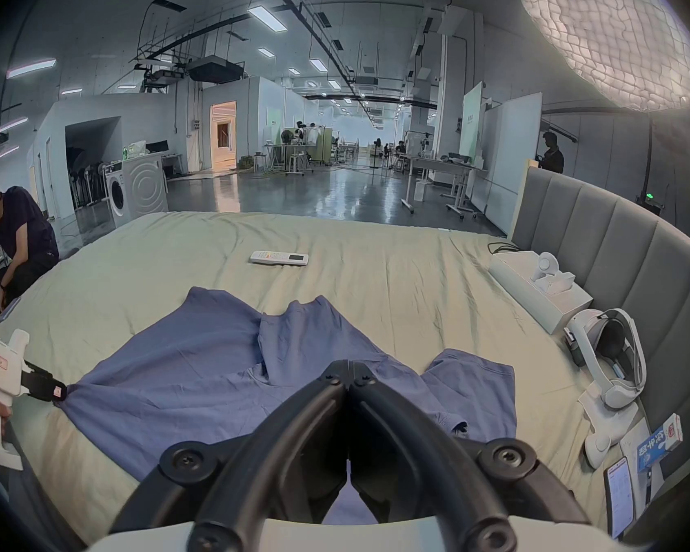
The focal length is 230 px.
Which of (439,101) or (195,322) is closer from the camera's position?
(195,322)

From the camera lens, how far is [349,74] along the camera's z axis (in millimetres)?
5410

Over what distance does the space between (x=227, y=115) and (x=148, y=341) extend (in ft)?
26.326

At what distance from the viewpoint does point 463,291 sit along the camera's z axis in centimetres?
52.9

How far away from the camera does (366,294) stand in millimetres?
511

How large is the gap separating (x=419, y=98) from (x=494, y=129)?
13.335 ft

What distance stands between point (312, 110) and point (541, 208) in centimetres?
729.7

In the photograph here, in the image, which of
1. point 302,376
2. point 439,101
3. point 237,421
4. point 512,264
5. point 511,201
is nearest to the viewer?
point 237,421

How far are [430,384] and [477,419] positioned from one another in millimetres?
93

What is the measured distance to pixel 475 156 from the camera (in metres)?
2.937

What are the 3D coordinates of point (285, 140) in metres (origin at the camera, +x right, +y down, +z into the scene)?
(-1.722, -3.863, 5.805)

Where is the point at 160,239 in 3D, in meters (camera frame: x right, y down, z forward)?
(-0.715, -0.134, 0.707)

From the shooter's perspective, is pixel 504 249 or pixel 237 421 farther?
pixel 504 249

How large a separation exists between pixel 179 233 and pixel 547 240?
4.550 feet

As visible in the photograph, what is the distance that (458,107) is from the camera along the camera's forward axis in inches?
164.85

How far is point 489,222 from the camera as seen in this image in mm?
2940

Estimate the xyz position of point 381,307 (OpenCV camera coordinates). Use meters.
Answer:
(0.076, 0.065, 0.477)

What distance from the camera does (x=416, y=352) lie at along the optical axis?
374mm

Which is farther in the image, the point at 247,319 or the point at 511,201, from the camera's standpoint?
the point at 511,201

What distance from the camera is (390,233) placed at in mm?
841

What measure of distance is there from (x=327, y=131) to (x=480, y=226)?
5.211 m

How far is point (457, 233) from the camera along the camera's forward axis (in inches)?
35.51

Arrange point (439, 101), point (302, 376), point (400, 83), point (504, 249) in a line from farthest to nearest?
1. point (400, 83)
2. point (439, 101)
3. point (504, 249)
4. point (302, 376)
